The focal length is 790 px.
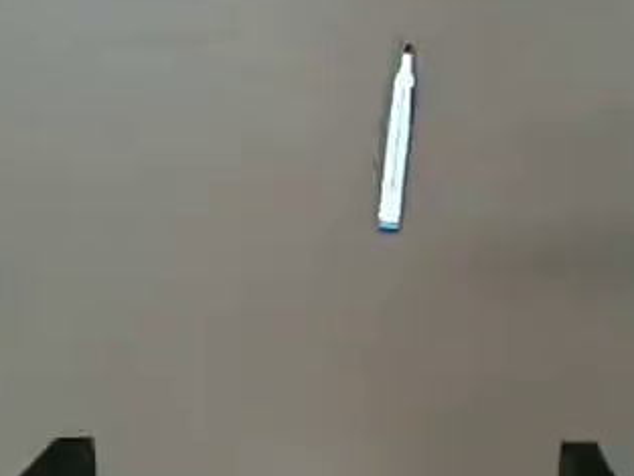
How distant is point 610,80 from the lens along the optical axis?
546mm

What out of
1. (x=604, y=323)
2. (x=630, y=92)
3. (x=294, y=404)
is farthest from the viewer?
(x=294, y=404)

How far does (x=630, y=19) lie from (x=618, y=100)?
0.189ft

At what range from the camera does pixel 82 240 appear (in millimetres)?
615

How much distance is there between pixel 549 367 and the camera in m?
0.594

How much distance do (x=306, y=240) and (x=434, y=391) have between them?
153 mm

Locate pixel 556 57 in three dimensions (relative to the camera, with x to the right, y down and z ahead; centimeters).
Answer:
(17.2, -12.9, 54.7)

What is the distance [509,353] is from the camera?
1.954 ft

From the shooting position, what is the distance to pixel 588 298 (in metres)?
0.580

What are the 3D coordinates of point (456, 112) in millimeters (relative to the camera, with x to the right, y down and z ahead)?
(102, -92, 564)

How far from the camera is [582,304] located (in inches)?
22.90

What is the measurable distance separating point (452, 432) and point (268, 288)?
0.182 m

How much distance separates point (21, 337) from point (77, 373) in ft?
0.172

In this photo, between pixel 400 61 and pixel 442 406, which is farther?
pixel 442 406

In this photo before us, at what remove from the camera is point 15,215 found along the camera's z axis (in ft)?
2.024

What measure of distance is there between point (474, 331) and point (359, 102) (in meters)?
0.193

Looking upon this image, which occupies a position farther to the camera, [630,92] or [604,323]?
[604,323]

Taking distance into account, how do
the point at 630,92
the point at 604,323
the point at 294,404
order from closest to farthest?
the point at 630,92, the point at 604,323, the point at 294,404

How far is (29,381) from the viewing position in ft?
2.114

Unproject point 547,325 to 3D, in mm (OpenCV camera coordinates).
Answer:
(175, 66, 588)

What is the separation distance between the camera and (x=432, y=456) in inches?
24.38

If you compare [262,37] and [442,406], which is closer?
[262,37]

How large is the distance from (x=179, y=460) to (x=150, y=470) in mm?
25
